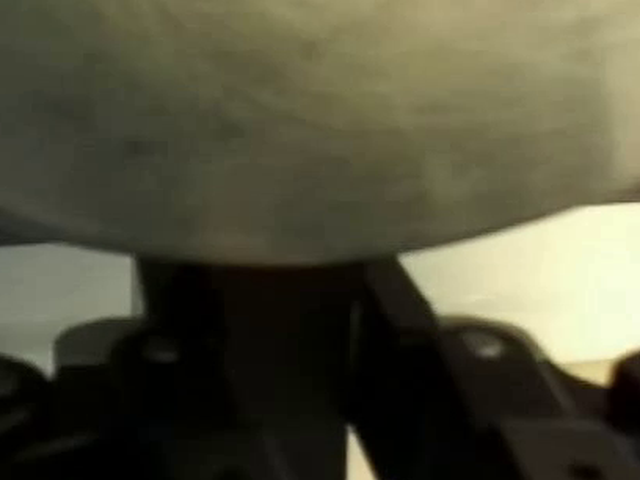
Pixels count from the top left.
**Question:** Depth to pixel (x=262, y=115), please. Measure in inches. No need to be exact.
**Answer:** The depth is 4 inches.

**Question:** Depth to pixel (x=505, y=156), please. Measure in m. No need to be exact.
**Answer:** 0.12 meters.

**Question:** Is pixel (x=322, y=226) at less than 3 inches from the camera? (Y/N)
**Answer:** N

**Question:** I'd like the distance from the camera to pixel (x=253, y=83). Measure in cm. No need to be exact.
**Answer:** Roughly 10 centimeters.

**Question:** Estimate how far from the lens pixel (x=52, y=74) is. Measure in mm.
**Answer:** Looks like 96 millimeters.

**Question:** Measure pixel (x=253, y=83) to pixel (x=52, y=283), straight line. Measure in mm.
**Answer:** About 137 millimeters apart.

